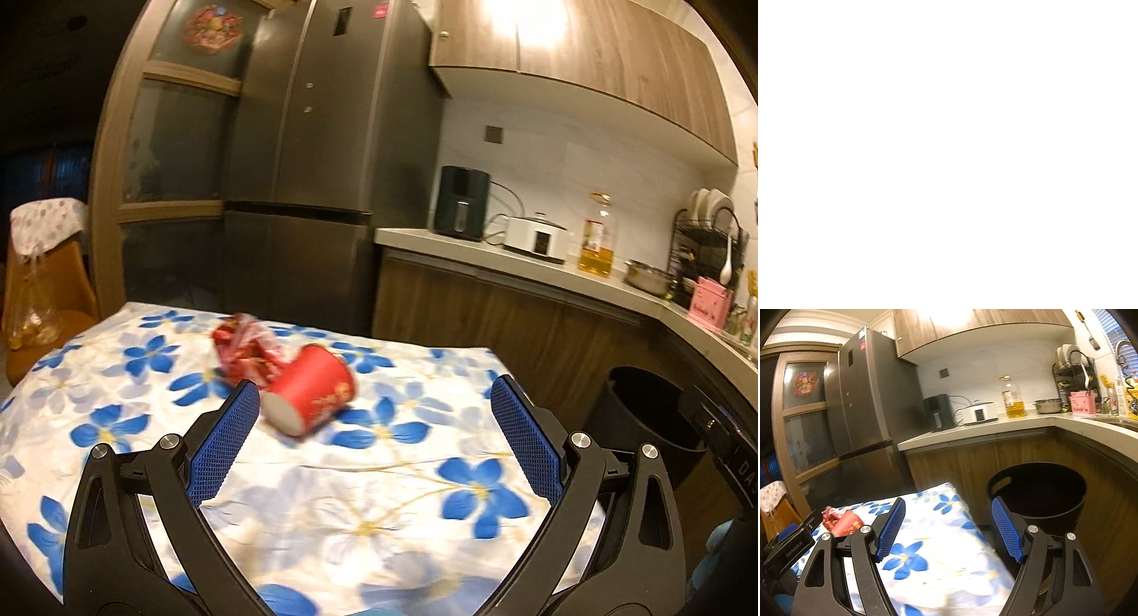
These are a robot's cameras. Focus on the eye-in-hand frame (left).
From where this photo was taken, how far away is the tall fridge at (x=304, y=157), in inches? Approx. 33.5 inches
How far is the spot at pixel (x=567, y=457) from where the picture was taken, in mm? Approx. 61 millimetres
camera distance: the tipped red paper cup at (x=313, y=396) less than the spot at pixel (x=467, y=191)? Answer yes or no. Yes
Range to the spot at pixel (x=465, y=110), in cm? Approx. 118.0 centimetres
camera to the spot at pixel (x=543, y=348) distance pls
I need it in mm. Approx. 778 millimetres
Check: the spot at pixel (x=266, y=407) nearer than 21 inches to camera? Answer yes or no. Yes
